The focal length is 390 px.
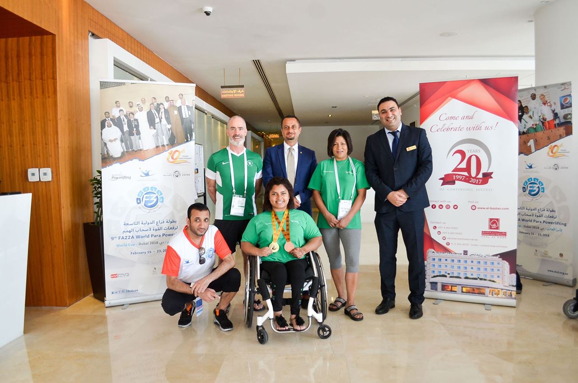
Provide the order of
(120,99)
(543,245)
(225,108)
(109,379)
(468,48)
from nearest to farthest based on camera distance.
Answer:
(109,379) → (120,99) → (543,245) → (468,48) → (225,108)

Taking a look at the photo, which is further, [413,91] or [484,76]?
[413,91]

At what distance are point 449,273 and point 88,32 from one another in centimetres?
441

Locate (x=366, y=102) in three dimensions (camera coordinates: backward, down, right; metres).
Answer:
(-10.53, -2.42, 2.11)

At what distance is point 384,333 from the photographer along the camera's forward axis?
2852mm

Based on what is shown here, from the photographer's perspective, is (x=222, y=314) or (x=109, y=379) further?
(x=222, y=314)

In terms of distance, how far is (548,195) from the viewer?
13.7 feet

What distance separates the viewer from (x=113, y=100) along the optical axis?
3.53 metres

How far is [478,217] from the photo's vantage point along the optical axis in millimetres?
3434

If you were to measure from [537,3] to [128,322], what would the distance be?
5.40m

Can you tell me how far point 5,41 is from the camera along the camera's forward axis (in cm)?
353

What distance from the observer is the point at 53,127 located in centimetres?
348

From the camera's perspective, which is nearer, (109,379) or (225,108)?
(109,379)

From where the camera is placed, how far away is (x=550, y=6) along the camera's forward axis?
4.45 meters

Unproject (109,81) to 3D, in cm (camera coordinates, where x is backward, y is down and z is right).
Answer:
(-352, -99, -163)

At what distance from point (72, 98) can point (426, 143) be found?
10.8 ft

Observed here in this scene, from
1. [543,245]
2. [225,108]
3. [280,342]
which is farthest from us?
[225,108]

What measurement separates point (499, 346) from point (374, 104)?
9055mm

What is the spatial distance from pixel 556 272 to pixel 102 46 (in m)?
5.43

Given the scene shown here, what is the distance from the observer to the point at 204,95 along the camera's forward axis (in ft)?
30.5

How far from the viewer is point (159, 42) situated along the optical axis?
18.5 ft

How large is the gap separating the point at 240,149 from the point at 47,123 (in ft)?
5.84

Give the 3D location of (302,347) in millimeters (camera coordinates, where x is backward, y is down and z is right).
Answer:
(-2629, 1058, 93)
